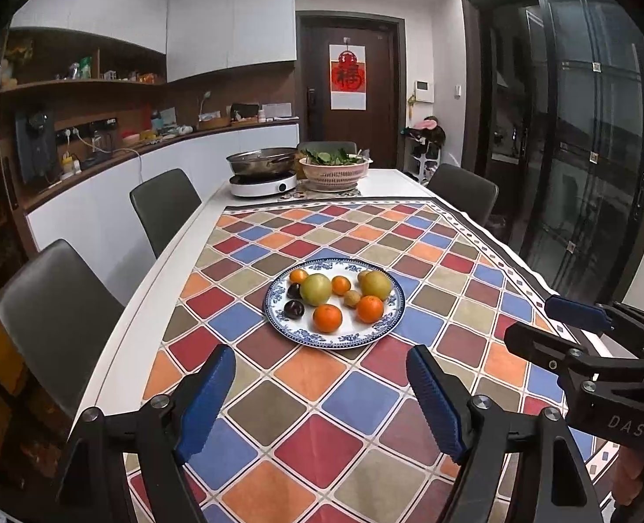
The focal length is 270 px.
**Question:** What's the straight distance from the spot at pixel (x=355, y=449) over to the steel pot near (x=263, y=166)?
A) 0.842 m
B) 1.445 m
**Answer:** A

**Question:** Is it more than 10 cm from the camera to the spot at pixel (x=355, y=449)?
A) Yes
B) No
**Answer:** A

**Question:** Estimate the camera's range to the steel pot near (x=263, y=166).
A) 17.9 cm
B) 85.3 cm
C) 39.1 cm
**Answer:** B

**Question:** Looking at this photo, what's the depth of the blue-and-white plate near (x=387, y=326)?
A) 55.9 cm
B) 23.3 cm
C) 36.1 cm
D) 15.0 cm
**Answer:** C

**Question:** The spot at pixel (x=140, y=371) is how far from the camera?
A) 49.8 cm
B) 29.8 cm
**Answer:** B

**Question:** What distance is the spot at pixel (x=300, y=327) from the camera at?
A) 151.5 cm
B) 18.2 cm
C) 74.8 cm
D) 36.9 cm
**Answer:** D

